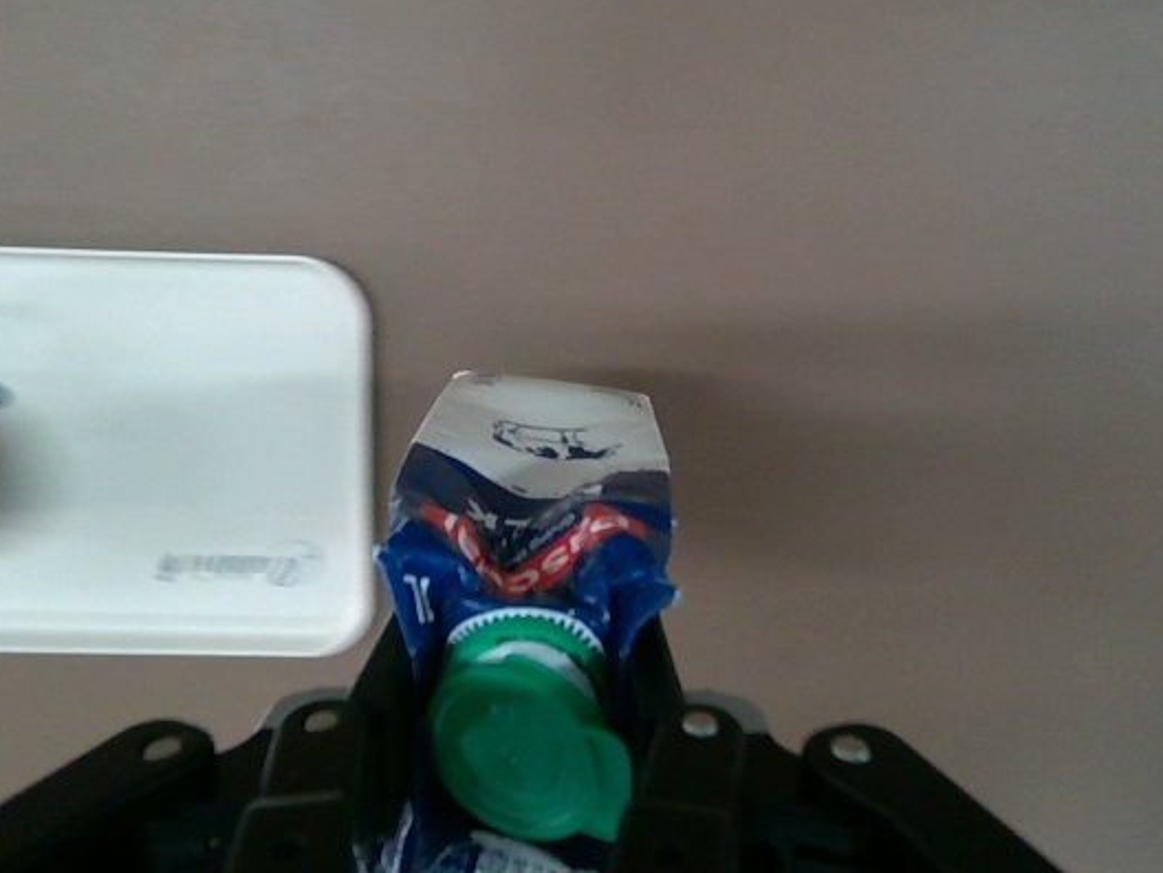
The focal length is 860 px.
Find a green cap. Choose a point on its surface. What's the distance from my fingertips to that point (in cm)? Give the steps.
Where the fingertips would meet: pixel (532, 658), depth ≈ 16.4 cm
Green cap: pixel (527, 757), depth ≈ 13.2 cm
Forward = object depth - fingertip depth = 13.2 - 16.4 = -3.2 cm
Right of the fingertips ≈ 0.1 cm
Down from the fingertips ≈ 0.4 cm
Straight-line distance = √(forward² + right² + down²) = √((-3.2)² + 0.1² + 0.4²) = 3.2 cm
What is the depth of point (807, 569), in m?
0.48
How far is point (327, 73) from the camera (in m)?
0.42
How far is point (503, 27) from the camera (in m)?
0.42
